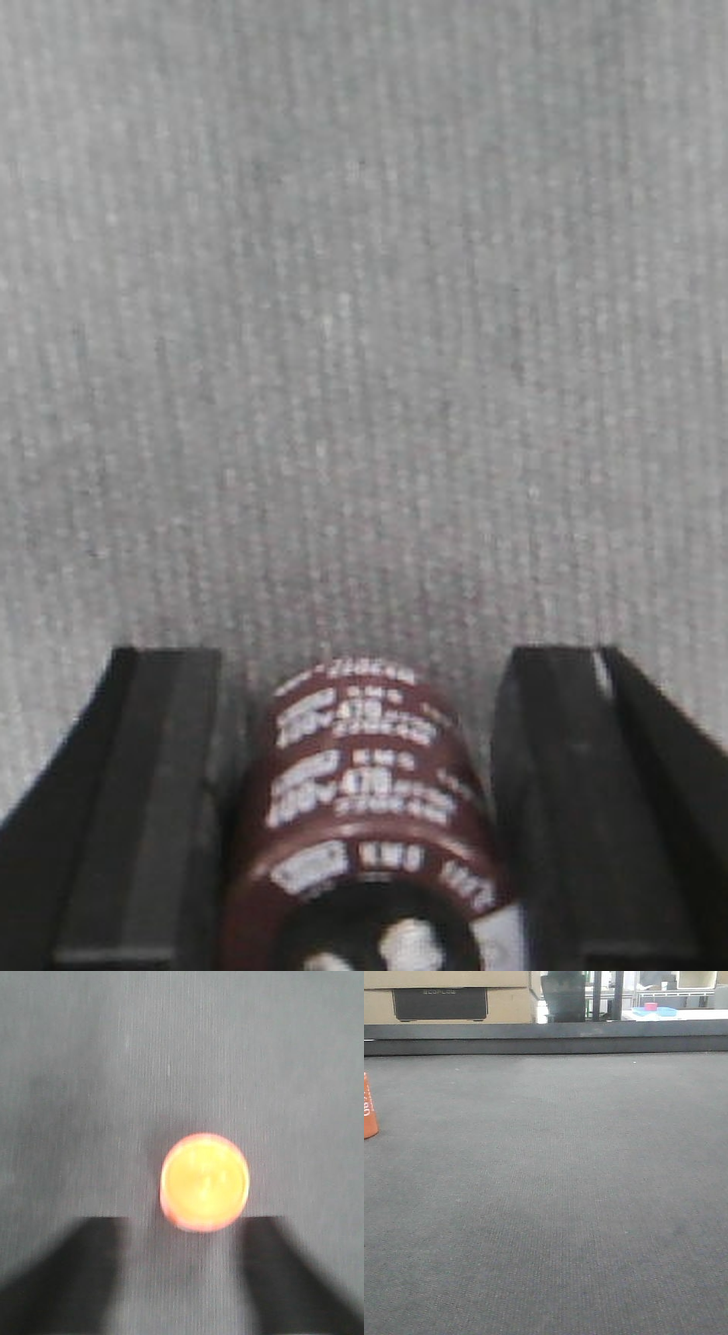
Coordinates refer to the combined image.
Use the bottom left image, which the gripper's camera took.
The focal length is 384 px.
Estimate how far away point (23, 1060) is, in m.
0.284
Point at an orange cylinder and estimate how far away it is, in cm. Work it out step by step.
Position in the image: (205, 1181)
Opposite edges: (160, 1182), (249, 1182)
Size in pixels = 249 − 160 = 89 px
Physical size ≈ 4.5 cm
Depth = focal length × physical size / size in pixels = 384 × 4.5 / 89 = 19.4 cm
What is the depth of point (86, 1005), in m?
0.295
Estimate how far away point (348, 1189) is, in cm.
26.8
